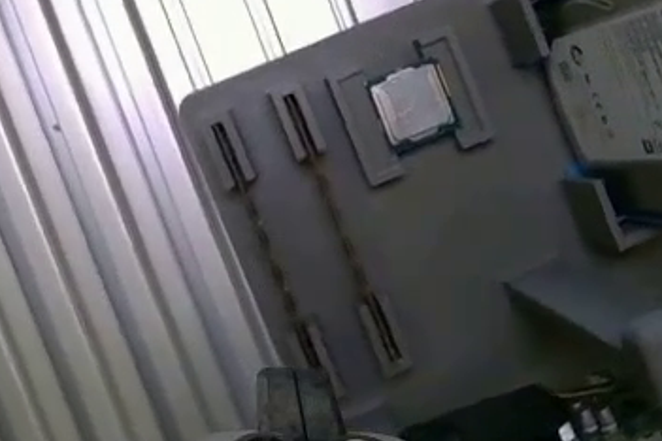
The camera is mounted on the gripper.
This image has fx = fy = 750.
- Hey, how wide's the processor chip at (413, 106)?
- The real-world width of the processor chip at (413, 106) is close to 3.3 centimetres.
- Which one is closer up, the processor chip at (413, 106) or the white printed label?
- In this photo, of the processor chip at (413, 106) and the white printed label, the one closer to the camera is the white printed label.
